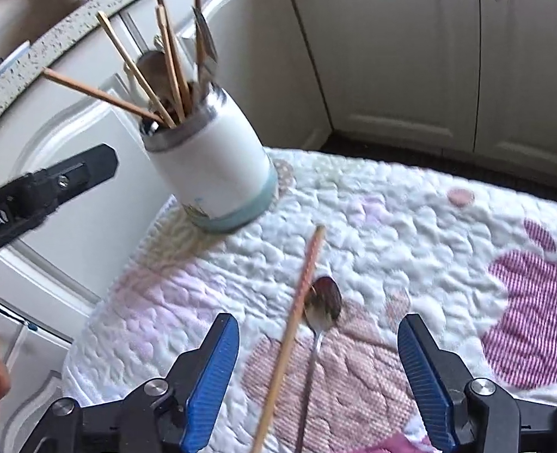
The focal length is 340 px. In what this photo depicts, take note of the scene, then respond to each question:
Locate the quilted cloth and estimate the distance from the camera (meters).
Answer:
(420, 231), 0.265 meters

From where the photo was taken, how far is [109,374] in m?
0.289

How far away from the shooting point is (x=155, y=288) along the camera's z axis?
1.077 ft

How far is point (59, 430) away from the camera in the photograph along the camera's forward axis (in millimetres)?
58

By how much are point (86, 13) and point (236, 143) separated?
33.9 centimetres

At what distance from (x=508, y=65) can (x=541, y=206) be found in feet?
1.815

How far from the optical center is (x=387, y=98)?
0.852 meters

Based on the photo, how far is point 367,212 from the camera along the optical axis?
29.2cm

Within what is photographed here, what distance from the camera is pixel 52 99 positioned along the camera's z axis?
375 mm

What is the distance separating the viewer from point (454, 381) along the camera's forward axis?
0.237 feet

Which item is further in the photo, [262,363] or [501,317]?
[262,363]

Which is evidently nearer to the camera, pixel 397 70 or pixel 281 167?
pixel 281 167

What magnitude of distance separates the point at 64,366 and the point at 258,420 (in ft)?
0.835

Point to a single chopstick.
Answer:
(283,356)

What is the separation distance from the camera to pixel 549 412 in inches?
2.23

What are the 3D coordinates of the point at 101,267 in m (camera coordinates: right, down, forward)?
(-0.305, 0.067, 0.518)

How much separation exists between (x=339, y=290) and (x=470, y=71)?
2.262ft

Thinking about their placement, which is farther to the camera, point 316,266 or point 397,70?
point 397,70

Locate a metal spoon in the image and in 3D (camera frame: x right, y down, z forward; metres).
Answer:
(311,373), at (0.022, 0.107, 0.229)

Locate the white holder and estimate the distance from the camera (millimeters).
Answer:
[215,171], 287 millimeters

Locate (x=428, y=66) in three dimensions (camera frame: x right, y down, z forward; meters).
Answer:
(0.355, -0.395, 0.698)
